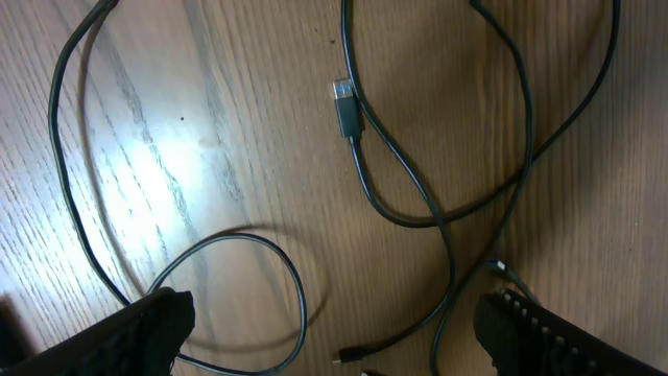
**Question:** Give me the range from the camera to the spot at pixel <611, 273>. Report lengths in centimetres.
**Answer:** 31.1

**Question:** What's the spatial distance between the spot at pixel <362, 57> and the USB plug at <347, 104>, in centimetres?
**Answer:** 3.4

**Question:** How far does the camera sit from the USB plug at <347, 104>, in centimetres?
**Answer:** 24.2

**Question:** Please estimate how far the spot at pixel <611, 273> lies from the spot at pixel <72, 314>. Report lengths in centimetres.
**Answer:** 46.4

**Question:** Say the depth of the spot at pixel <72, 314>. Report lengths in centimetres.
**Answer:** 26.3

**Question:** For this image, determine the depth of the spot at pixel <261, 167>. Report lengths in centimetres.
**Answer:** 25.0

